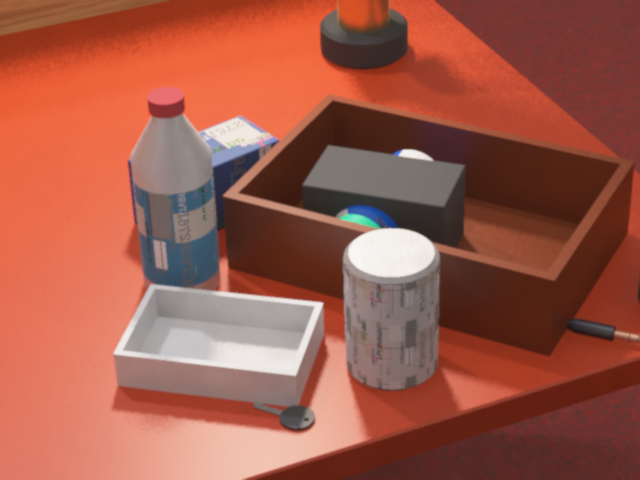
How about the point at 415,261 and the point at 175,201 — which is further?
the point at 175,201

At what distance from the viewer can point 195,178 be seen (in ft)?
4.37

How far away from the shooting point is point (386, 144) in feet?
5.00

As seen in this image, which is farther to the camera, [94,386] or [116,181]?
[116,181]

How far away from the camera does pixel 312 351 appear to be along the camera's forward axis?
130.6 centimetres

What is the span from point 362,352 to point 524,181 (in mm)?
292

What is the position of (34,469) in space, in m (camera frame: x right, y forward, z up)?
(-0.214, 1.216, -0.172)

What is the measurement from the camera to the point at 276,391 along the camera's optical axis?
1264 millimetres

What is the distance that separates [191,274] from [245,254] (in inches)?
2.33

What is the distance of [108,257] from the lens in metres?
1.45

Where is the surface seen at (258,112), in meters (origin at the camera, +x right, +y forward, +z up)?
(-0.063, 1.664, 0.131)

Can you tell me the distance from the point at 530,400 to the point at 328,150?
1.009 ft

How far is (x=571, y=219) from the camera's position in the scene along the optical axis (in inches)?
57.84

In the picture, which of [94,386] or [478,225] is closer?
[94,386]

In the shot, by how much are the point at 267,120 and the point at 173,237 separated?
1.072 feet

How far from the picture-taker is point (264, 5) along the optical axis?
1.87 meters

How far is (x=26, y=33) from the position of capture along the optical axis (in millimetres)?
1831
